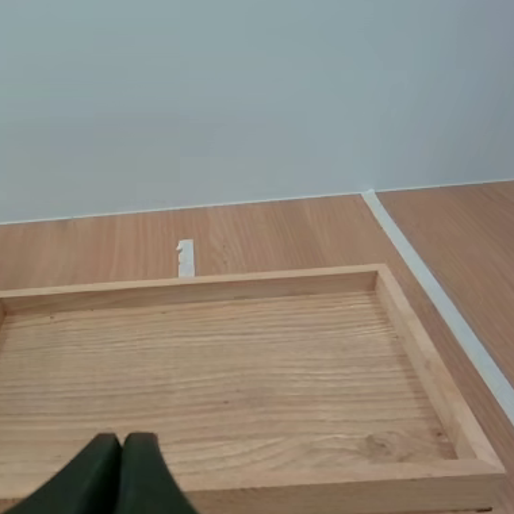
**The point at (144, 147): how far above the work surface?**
6.0 centimetres

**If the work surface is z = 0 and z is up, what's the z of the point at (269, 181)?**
1.9 centimetres

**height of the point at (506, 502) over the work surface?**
0.0 centimetres

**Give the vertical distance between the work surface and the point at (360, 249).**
0.0 centimetres

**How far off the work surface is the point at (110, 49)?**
13.9 centimetres

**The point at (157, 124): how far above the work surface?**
7.9 centimetres

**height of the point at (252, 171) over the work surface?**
3.0 centimetres

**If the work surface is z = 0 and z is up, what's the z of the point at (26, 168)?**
5.3 centimetres

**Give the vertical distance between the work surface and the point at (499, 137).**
4.1 centimetres

